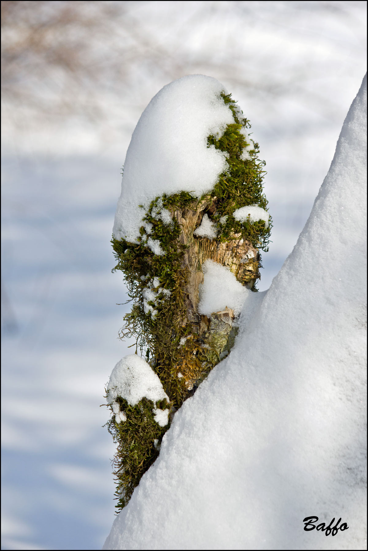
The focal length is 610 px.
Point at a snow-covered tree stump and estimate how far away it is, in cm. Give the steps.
Position in the image: (183, 250)
Edges: (123, 504), (209, 78)
Span in pixels = sqrt((209 - 123)^2 + (504 - 78)^2) = 435 px
True span: about 35.0 cm
Distance = focal length * true span / span in pixels = 610 * 35.0 / 435 = 49.1 cm
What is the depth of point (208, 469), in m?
0.432
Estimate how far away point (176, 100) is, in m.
0.498
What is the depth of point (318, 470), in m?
0.408
